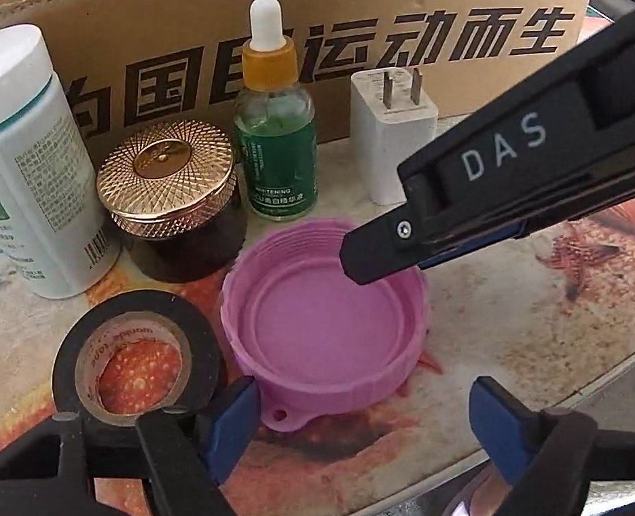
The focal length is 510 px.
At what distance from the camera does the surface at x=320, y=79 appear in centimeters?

23.1

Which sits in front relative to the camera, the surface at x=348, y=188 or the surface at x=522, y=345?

surface at x=522, y=345

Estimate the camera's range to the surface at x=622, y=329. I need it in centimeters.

18.7

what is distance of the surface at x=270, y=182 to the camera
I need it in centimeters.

21.1

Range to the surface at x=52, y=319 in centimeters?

20.2

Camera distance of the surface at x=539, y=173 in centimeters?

8.2

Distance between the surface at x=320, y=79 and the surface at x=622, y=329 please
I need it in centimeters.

17.8

